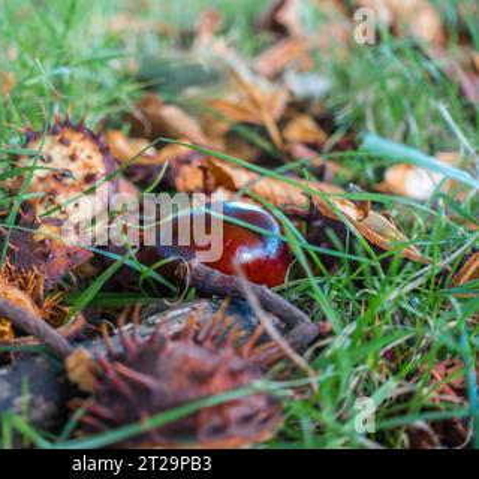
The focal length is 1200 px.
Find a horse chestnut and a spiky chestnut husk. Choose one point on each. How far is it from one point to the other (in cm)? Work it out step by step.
Horse chestnut: at (241, 244), depth: about 35.4 cm
Spiky chestnut husk: at (180, 385), depth: about 27.7 cm
Offset across the image: about 3.8 cm
Depth offset = 35.4 - 27.7 = 7.7 cm
Straight-line distance = sqrt(offset across the image^2 + depth offset^2) = sqrt(3.8^2 + 7.7^2) = 8.6 cm
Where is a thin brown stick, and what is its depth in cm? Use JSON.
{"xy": [9, 315], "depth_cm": 30.5}
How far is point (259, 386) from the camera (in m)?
0.277
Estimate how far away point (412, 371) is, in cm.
32.6
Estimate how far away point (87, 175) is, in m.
0.385
